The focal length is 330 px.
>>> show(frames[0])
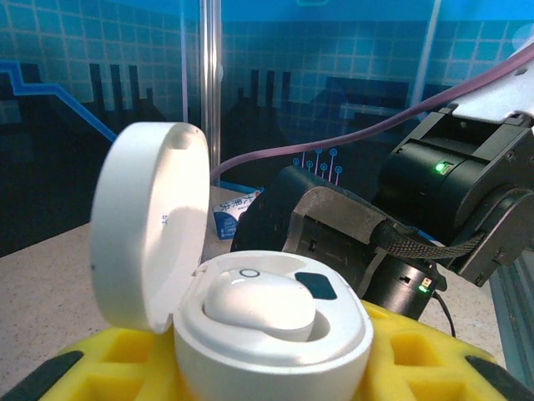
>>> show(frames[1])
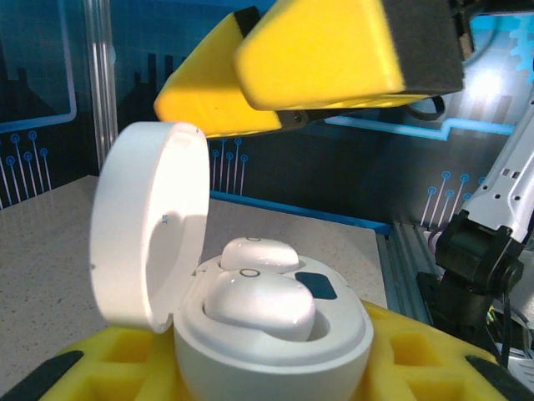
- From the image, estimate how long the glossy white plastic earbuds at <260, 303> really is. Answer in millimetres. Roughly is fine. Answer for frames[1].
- ~20 millimeters.
